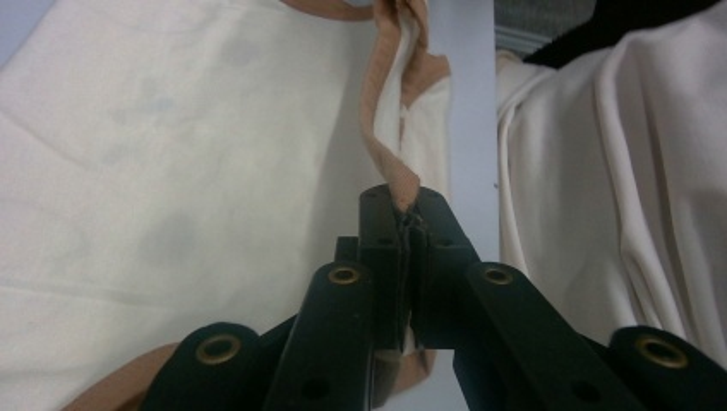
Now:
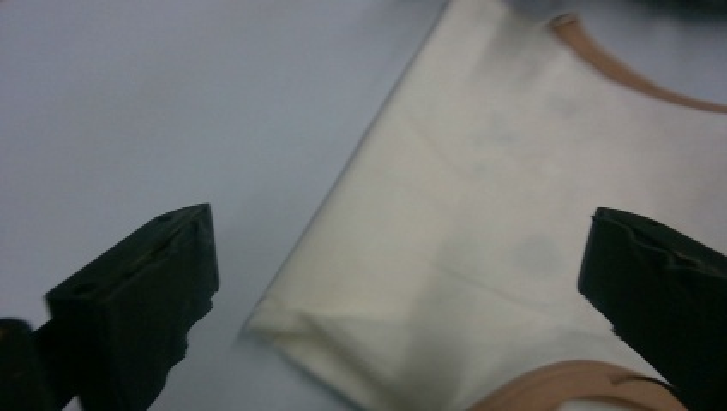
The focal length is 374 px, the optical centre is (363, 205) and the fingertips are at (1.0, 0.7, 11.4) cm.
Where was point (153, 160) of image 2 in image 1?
out of view
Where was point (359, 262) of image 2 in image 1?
out of view
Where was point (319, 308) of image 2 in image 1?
out of view
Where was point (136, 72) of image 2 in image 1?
out of view
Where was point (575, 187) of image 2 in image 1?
[230, 146]
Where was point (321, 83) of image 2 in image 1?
out of view
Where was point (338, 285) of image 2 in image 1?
out of view
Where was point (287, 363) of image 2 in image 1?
out of view
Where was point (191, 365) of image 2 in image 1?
out of view
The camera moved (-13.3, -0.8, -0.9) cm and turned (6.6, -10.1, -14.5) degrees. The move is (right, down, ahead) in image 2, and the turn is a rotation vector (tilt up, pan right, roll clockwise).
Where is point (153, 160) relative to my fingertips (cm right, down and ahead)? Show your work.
In image 1: out of view, so can't triangulate
Estimated depth ≈ 18.0 cm
Right of the camera = (x − centre x) × depth ÷ focal length = (153 − 363) × 18.0 ÷ 374 = -10.1 cm
Down from the camera = (y − centre y) × depth ÷ focal length = (160 − 205) × 18.0 ÷ 374 = -2.2 cm
Offset = (right, down, depth) − fingertips = (-10.1, -2.2, 18.0) − (1.0, 0.7, 11.4) = (-11.1, -2.9, 6.6) cm
Would closing now pinch that exact spot? no
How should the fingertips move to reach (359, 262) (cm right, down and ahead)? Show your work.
In image 1: out of view, so can't triangulate
Estimated depth ≈ 15.9 cm
Right of the camera = (x − centre x) × depth ÷ focal length = (359 − 363) × 15.9 ÷ 374 = -0.2 cm
Down from the camera = (y − centre y) × depth ÷ focal length = (262 − 205) × 15.9 ÷ 374 = 2.4 cm
Offset = (right, down, depth) − fingertips = (-0.2, 2.4, 15.9) − (1.0, 0.7, 11.4) = (-1.2, 1.7, 4.5) cm
Would closing now pinch that exact spot? no
